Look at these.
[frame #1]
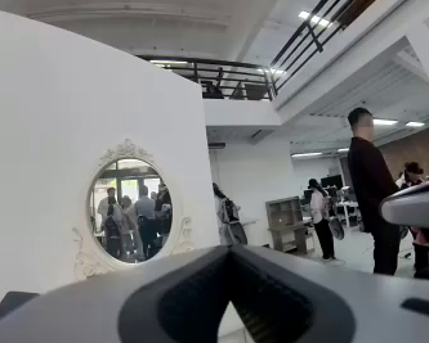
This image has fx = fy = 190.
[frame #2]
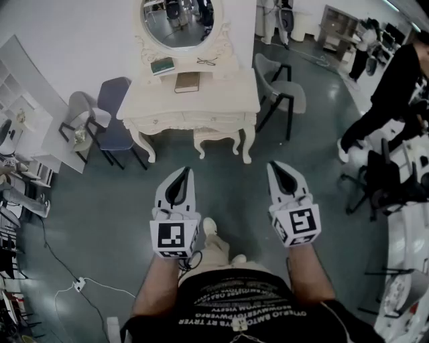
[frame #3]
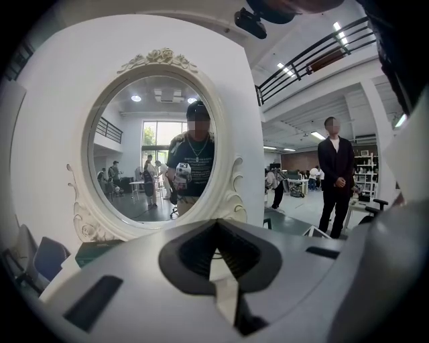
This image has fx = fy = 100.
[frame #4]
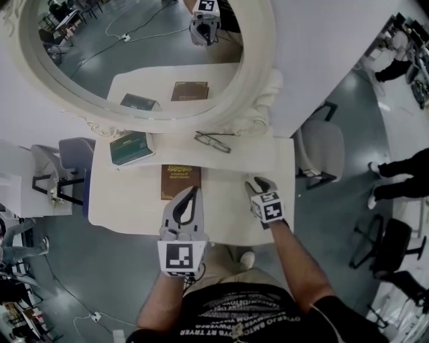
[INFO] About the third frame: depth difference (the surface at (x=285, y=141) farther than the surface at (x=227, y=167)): 12.3 ft
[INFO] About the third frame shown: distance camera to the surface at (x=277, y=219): 7.4 ft
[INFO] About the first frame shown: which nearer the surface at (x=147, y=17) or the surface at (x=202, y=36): the surface at (x=147, y=17)
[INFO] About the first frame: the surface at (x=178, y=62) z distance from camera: 10.3 ft
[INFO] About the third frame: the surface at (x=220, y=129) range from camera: 1.0 ft
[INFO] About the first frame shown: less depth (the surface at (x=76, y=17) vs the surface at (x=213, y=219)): the surface at (x=213, y=219)
